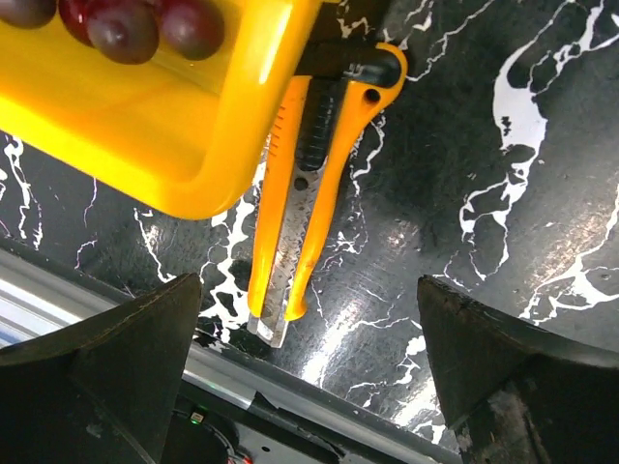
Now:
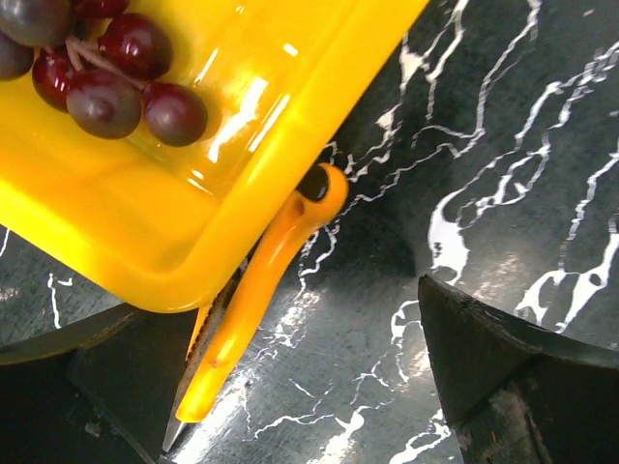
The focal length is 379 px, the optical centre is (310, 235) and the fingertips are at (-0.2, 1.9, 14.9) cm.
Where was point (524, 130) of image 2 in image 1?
out of view
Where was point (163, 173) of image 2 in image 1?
[200, 93]
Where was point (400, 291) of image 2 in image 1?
[465, 181]
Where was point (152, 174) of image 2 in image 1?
[187, 95]
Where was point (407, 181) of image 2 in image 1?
[458, 47]
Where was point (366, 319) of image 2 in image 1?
[430, 217]
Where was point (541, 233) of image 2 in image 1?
out of view
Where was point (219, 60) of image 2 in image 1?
out of view
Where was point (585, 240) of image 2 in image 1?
out of view
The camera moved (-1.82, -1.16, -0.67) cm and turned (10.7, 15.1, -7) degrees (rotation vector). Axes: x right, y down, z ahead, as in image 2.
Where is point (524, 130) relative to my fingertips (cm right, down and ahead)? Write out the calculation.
In image 1: out of view, so can't triangulate
Depth ≈ 13.8 cm
Right of the camera = (x − centre x) × depth / focal length = (524 − 310) × 13.8 / 379 = 7.8 cm
Down from the camera = (y − centre y) × depth / focal length = (130 − 235) × 13.8 / 379 = -3.8 cm
From the fingertips = (right, down, depth) − fingertips = (7.8, -3.8, 13.8) − (-0.2, 1.9, 14.9) = (8.0, -5.7, -1.1) cm
Between the fingers? no
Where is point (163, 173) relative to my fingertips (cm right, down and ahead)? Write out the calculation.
In image 1: (200, 93)
Lens distortion: small
Without the rotation = (200, 93) rotated by (-10.7, -15.1, 7) degrees = (106, 139)
Shift in x = 106 − 163 = -57 px
Pixels from centre = 106 − 310 = -204 px
Depth = (focal length × move right − pixels from centre × move ahead) / shift = (379 × (-1.82) − (-204) × (-0.67)) / (-57) = (-689.78 − 136.68) / (-57) = -826.46 / (-57) = 14.5 cm
Right of the camera = (x − centre x) × depth / focal length = (163 − 310) × 14.5 / 379 = -5.6 cm
Down from the camera = (y − centre y) × depth / focal length = (173 − 235) × 14.5 / 379 = -2.4 cm
From the fingertips = (right, down, depth) − fingertips = (-5.6, -2.4, 14.5) − (-0.2, 1.9, 14.9) = (-5.4, -4.3, -0.4) cm
Between the fingers? no
